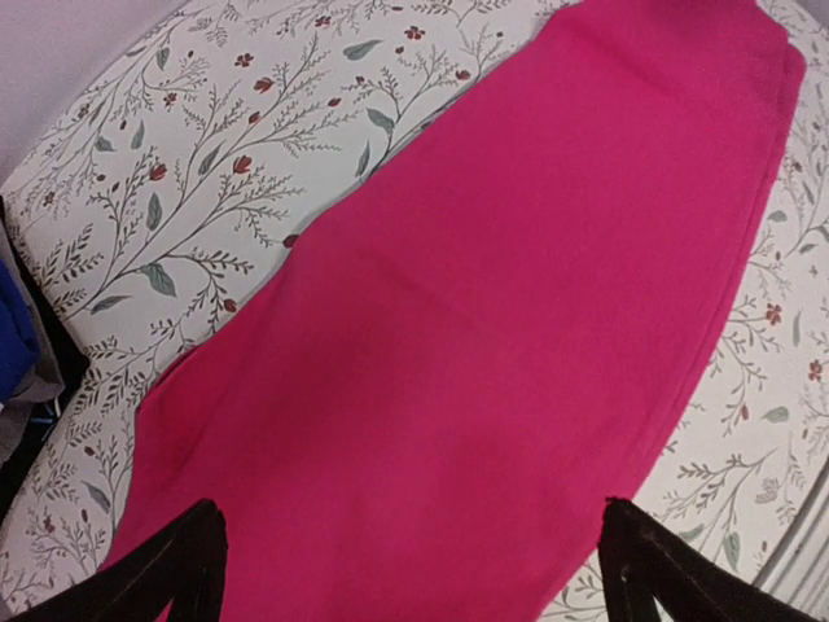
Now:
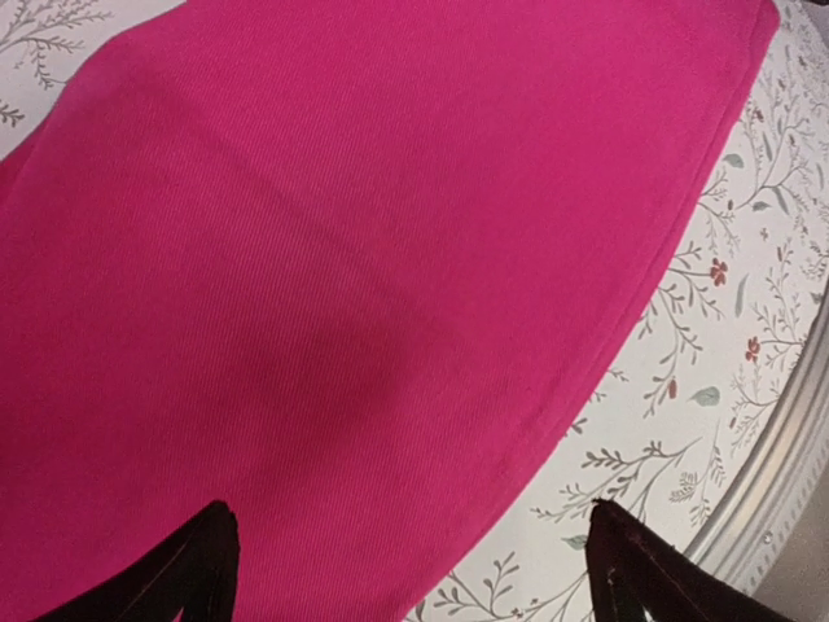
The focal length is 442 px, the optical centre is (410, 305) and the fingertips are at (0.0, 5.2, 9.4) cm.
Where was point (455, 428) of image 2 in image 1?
[581, 453]
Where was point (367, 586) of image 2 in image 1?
[528, 571]
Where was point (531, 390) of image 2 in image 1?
[631, 423]
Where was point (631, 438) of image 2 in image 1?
[715, 453]
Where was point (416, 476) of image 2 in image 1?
[559, 488]
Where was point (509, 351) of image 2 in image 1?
[612, 398]
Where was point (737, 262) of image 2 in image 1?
[790, 301]
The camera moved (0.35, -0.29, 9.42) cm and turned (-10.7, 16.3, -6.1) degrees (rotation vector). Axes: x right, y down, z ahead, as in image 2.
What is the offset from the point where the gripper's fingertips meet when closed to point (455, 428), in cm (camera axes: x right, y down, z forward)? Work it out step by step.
In image 1: (581, 453)
Lens distortion: too large to triangulate
Depth by eye ~ 16.7 cm
Right of the camera ~ 1.7 cm
Down from the camera ~ 4.8 cm
From the fingertips = (right, down, depth) - fingertips = (1.7, 4.8, 16.7) - (0.0, 5.2, 9.4) = (1.7, -0.4, 7.3) cm
If I closed now, would that point be between the fingertips? no
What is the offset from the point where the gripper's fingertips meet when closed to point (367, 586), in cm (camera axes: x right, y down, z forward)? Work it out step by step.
In image 1: (528, 571)
Lens distortion: too large to triangulate
Depth by eye ~ 15.6 cm
Right of the camera ~ -1.8 cm
Down from the camera ~ 11.5 cm
From the fingertips = (right, down, depth) - fingertips = (-1.8, 11.5, 15.6) - (0.0, 5.2, 9.4) = (-1.8, 6.3, 6.2) cm
If I closed now, would that point be between the fingertips? no
